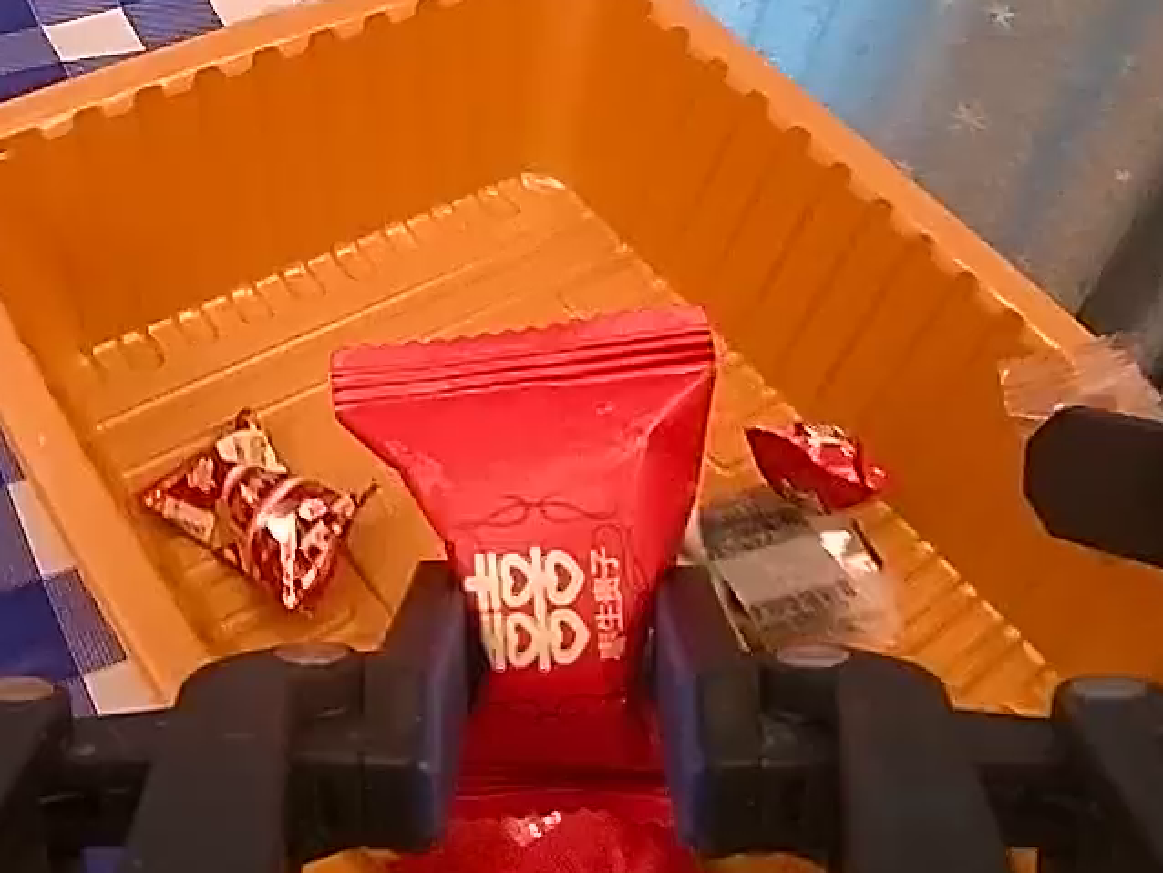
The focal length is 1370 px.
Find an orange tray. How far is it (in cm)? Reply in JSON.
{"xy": [170, 132], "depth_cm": 31.2}
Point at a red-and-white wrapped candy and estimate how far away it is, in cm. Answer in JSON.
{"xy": [256, 511], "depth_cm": 28.3}
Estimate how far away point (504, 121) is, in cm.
38.2
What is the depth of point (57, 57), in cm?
39.3
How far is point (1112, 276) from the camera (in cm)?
131.0
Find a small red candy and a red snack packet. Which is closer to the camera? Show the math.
Small red candy: pixel (817, 465), depth ≈ 28.5 cm
Red snack packet: pixel (544, 498), depth ≈ 15.0 cm
Depths: 15.0 < 28.5
Closer: red snack packet
